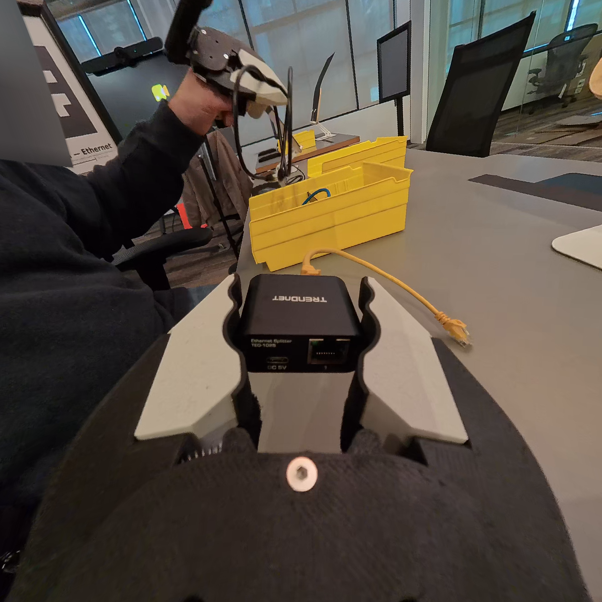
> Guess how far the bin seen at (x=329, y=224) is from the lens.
43.7 centimetres
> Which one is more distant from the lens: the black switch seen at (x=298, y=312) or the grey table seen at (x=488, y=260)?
The grey table
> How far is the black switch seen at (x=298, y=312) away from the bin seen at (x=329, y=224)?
36.1 centimetres
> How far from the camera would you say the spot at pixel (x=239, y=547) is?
4.1 centimetres
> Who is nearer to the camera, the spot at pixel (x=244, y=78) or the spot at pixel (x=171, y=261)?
The spot at pixel (x=244, y=78)
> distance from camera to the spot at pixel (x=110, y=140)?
62.4 centimetres
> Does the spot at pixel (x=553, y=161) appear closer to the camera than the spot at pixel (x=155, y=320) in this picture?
No
